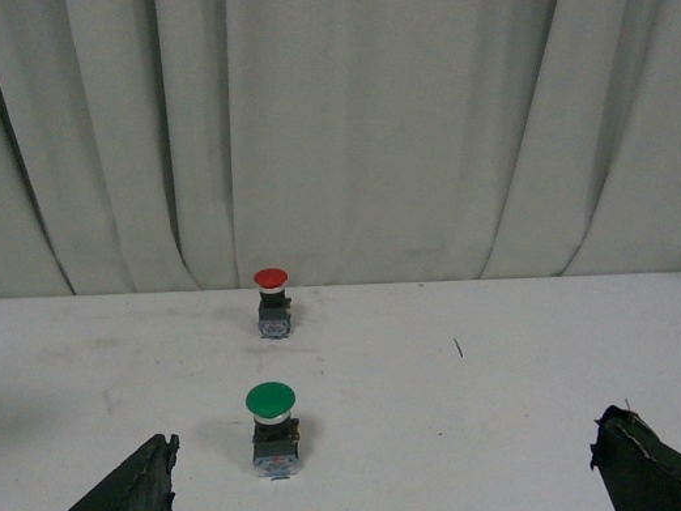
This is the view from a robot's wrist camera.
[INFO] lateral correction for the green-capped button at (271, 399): left
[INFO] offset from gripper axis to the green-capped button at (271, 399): 5 cm to the left, 18 cm down
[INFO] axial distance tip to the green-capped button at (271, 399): 24 cm
